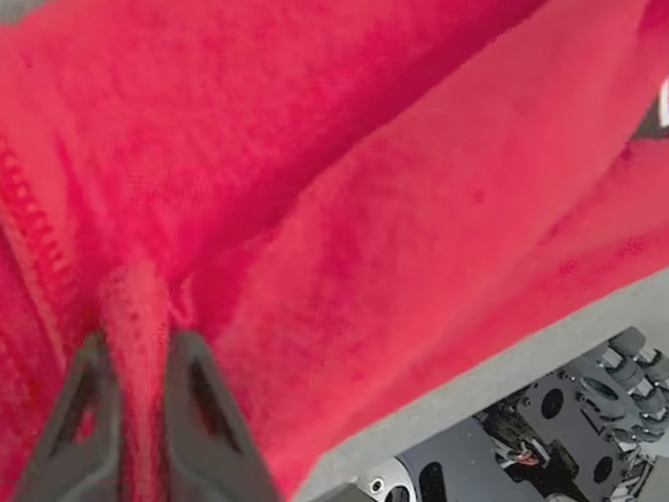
Question: For the spot at pixel (654, 144) and the spot at pixel (444, 26), whose distance to the camera is larger?
Answer: The spot at pixel (654, 144).

Question: Report the depth value at the spot at pixel (271, 113). (Unit: centimeters)
Answer: 12.9 cm.

Question: how far away is the spot at pixel (371, 213) from the spot at pixel (654, 144)
(Unit: centimeters)
Answer: 9.2 cm.

Question: Find the depth of the spot at pixel (371, 213). (Unit: centimeters)
Answer: 12.7 cm.

Question: checking depth order, the spot at pixel (301, 193) or the spot at pixel (52, 297) nearer the camera?
Answer: The spot at pixel (52, 297).

Question: From this vantage point, how far off is the spot at pixel (52, 208)? (Unit: centimeters)
Answer: 9.8 cm.

